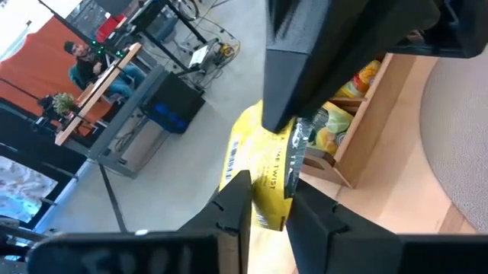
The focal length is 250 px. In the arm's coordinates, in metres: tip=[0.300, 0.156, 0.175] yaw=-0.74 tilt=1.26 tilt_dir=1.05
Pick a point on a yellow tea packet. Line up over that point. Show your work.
Yellow tea packet: pixel (263, 171)
Spot straight below the gripper: (268, 182)
Gap right in the image ≈ 0.002 m
Gap up in the image ≈ -0.001 m
Image right, in the arm's axes = (cos(yaw), sin(yaw)) = (cos(-0.74), sin(-0.74)) = (0.738, -0.674)
Image up, in the arm's axes = (-sin(yaw), cos(yaw)) = (0.674, 0.738)
Move = gap right × image right + gap up × image up = 0.002 × (0.738, -0.674) + (-0.001) × (0.674, 0.738) = (0.001, -0.002) m
Goal = tip + move = (0.300, 0.156) + (0.001, -0.002) = (0.301, 0.154) m
Distance to move = √(0.001² + (-0.002)²) = 0.002 m
Lined up already (within 0.02 m)? 0.002 < 0.02, so yes
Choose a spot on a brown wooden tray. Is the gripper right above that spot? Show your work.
Brown wooden tray: pixel (358, 132)
Spot straight below the gripper: (268, 182)
Gap right in the image ≈ 0.043 m
Gap up in the image ≈ 0.122 m
Image right, in the arm's axes = (cos(yaw), sin(yaw)) = (cos(-0.74), sin(-0.74)) = (0.738, -0.674)
Image up, in the arm's axes = (-sin(yaw), cos(yaw)) = (0.674, 0.738)
Move = gap right × image right + gap up × image up = 0.043 × (0.738, -0.674) + 0.122 × (0.674, 0.738) = (0.114, 0.061) m
Goal = tip + move = (0.300, 0.156) + (0.114, 0.061) = (0.414, 0.217) m
Distance to move = √(0.114² + 0.061²) = 0.129 m
Lined up (within 0.02 m)? 0.129 ≥ 0.02, so no
